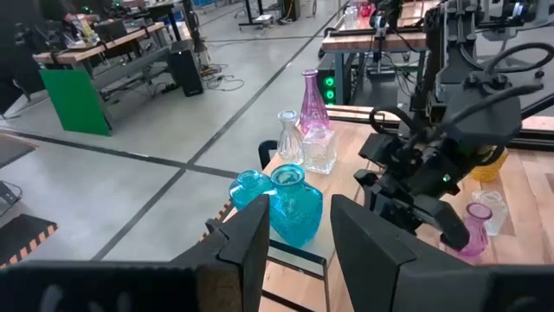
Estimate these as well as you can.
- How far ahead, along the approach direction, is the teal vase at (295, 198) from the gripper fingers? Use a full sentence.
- To be level with the teal vase at (295, 198), the gripper must still advance 0.238 m.
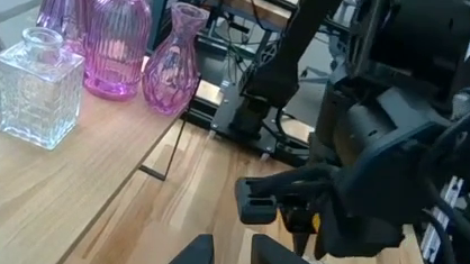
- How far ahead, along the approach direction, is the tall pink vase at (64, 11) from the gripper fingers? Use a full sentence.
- To be level with the tall pink vase at (64, 11), the gripper must still advance 0.315 m.
